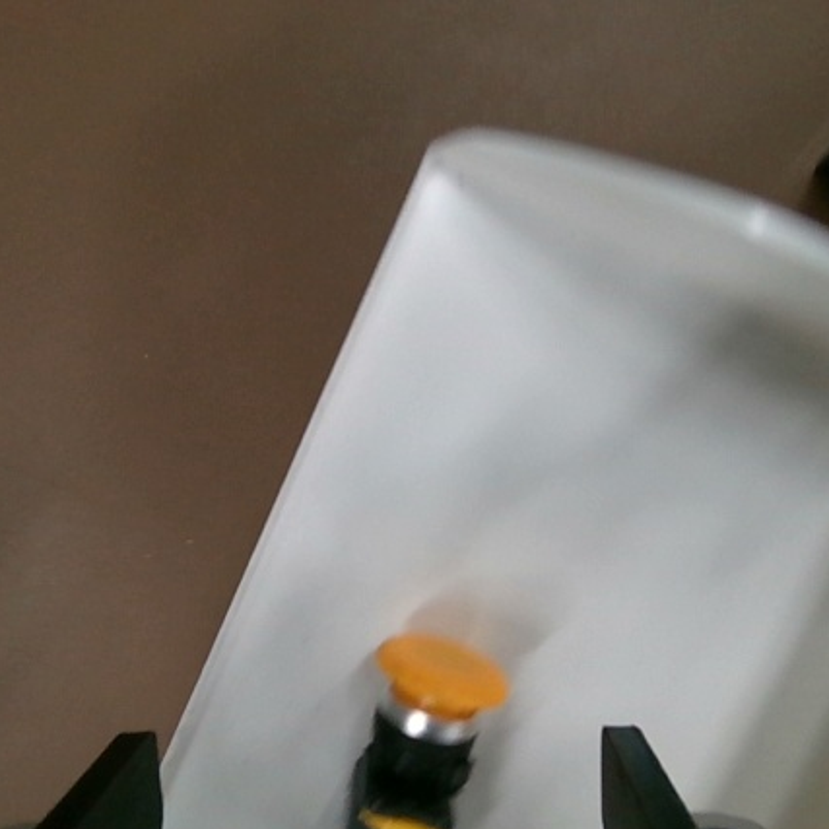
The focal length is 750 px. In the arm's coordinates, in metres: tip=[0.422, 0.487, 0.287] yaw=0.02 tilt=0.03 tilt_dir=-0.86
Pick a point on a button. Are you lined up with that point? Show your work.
Button: pixel (443, 676)
Spot straight below the gripper: (390, 618)
Offset right in the picture ~ 0.017 m
Offset up in the picture ~ -0.015 m
Picture right, in the arm's axes = (cos(yaw), sin(yaw)) = (cos(0.02), sin(0.02)) = (1.000, 0.020)
Picture up, in the arm's axes = (-sin(yaw), cos(yaw)) = (-0.020, 1.000)
Move = offset right * picture right + offset up * picture up = 0.017 * (1.000, 0.020) + (-0.015) * (-0.020, 1.000) = (0.017, -0.015) m
Target = tip + move = (0.422, 0.487) + (0.017, -0.015) = (0.439, 0.472) m
Length of the move = sqrt(0.017**2 + (-0.015)**2) = 0.023 m
Lined up (within 0.02 m)? 0.023 >= 0.02, so no
